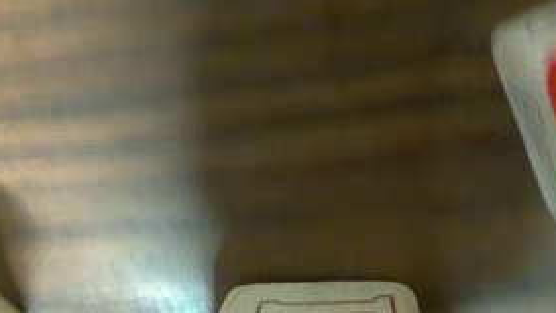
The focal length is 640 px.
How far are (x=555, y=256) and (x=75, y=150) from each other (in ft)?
0.25

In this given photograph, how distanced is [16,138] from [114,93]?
1.9cm

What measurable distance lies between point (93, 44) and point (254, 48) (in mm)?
25

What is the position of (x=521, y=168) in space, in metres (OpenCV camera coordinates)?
(0.036, 0.002, 0.093)

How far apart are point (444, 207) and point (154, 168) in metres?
0.05

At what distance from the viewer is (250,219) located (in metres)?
0.10

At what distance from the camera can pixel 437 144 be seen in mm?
95

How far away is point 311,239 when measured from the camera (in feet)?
0.33

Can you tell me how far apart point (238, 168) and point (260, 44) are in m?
0.02

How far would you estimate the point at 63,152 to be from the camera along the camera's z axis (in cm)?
10.4

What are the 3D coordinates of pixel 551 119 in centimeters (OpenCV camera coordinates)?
(2.8, -0.4, 6.4)

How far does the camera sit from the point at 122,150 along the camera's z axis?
0.336 ft

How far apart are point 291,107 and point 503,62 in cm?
3.1

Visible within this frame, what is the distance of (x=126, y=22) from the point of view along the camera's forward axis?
3.84 inches

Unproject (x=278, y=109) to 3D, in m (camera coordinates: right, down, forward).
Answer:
(0.000, -0.007, 0.097)

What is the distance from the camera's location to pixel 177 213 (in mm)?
104

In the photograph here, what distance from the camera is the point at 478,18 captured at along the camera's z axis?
0.293 ft

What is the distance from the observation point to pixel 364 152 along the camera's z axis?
97mm
